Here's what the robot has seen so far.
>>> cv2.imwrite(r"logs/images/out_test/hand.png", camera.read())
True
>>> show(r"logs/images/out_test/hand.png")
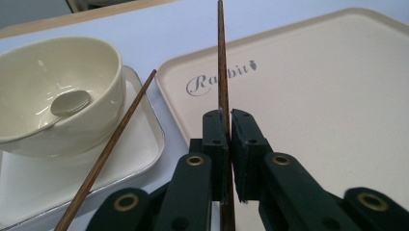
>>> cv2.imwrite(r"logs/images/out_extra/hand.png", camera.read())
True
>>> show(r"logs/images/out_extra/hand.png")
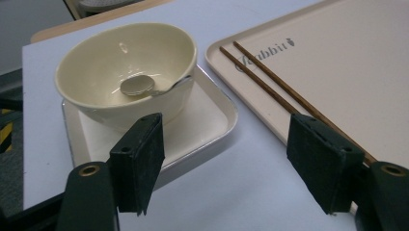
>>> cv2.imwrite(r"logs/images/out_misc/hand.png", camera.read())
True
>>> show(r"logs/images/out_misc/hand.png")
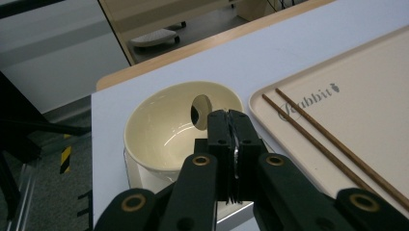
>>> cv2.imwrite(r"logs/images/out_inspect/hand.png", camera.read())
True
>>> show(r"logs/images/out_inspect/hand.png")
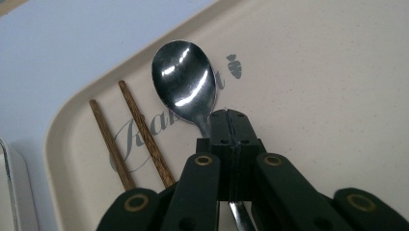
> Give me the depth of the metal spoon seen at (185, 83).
12.1cm
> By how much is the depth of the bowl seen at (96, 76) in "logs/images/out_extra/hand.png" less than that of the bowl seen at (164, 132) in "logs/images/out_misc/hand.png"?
4.1cm
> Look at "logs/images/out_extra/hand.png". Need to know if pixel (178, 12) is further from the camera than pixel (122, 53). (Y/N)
Y
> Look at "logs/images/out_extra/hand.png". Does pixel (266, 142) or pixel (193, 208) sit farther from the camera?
pixel (266, 142)
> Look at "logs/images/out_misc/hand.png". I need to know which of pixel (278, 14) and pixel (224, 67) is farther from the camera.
pixel (278, 14)
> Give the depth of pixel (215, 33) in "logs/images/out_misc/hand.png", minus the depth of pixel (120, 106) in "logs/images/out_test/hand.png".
168.4cm
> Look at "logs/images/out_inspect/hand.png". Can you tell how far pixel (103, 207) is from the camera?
11.3cm
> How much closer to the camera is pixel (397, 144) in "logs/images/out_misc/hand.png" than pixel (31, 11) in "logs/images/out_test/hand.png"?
88.1cm
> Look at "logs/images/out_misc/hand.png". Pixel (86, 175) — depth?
105.1cm
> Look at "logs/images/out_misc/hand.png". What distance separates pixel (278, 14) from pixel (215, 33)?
140.1cm
